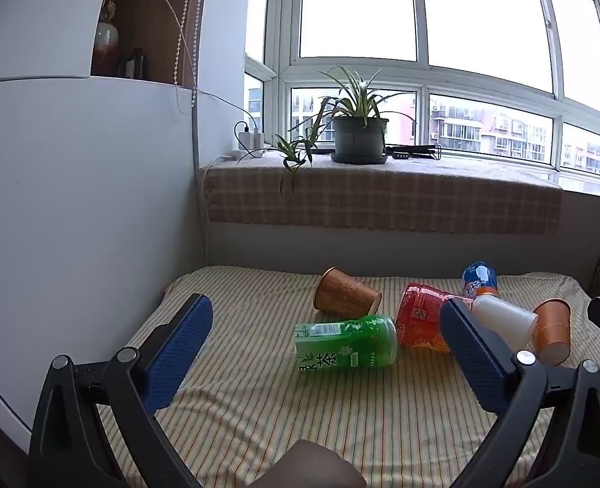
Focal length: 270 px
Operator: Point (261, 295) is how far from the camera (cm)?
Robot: Approx. 46.4 centimeters.
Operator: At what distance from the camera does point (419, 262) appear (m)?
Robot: Approx. 0.584 meters.
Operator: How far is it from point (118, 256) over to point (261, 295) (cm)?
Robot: Approx. 26.3 centimeters.
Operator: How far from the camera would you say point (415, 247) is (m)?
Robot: Approx. 0.575 meters.
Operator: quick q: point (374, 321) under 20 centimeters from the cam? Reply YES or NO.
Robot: NO.
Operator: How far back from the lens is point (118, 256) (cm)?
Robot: Approx. 39.5 centimeters.
